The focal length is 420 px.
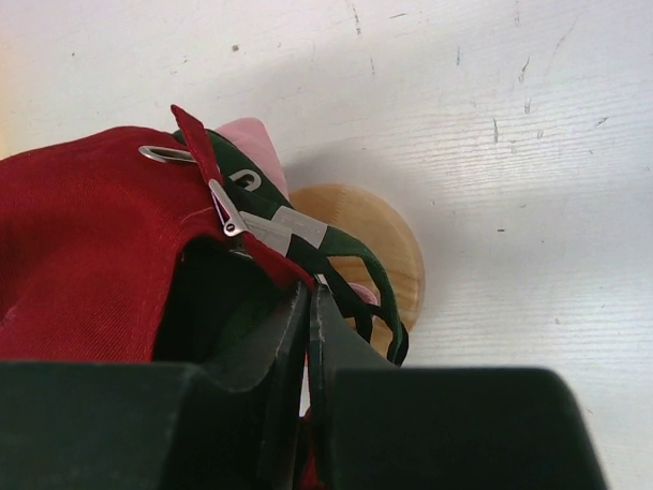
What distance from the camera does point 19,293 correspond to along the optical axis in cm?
15.5

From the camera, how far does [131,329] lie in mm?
141

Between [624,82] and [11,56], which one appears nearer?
[624,82]

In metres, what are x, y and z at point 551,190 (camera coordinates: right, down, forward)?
(0.152, -0.037, 0.282)

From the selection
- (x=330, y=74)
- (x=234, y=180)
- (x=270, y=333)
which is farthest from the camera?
(x=330, y=74)

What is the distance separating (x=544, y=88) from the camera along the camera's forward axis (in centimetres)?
27.6

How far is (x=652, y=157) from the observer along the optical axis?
25.7cm

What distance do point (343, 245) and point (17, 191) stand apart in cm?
12.5

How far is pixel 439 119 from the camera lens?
1.002ft

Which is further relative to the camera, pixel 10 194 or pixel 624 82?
pixel 624 82

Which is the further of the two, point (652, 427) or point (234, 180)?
point (652, 427)

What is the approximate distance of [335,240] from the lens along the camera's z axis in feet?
0.592

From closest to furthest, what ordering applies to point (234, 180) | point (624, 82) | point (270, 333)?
point (270, 333), point (234, 180), point (624, 82)

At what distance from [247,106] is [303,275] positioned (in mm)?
261

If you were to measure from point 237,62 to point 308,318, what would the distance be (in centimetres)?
31.4

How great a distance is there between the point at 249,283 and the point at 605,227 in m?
0.241

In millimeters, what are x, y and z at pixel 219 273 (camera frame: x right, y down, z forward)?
(-40, 11, 158)

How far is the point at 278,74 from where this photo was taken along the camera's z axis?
0.352 m

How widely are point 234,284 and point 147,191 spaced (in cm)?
4.6

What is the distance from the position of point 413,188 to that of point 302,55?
5.58 inches

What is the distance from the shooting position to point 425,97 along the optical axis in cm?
30.7

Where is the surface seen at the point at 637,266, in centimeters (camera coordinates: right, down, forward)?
(20.1, 1.4, 26.8)

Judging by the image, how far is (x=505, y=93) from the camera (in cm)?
28.6
